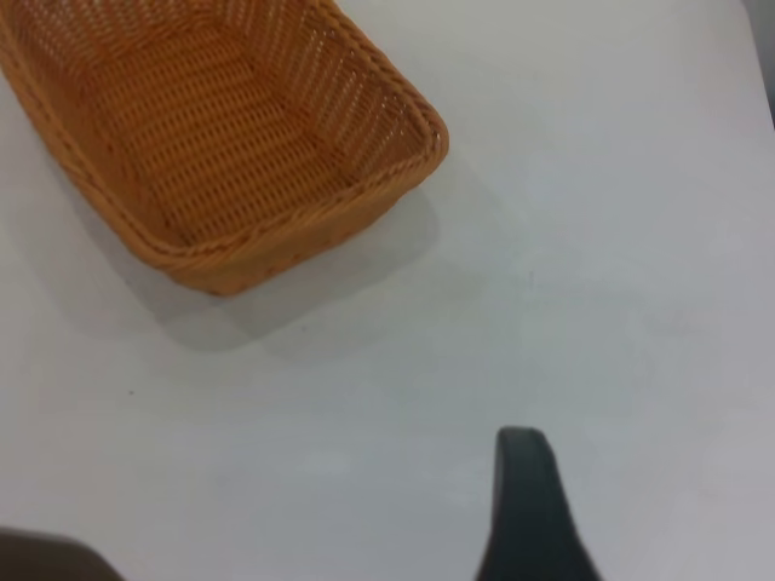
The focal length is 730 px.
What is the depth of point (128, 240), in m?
0.380
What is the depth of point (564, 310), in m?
0.497
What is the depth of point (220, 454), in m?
0.428
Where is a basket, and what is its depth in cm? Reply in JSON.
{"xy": [237, 133], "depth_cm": 54.1}
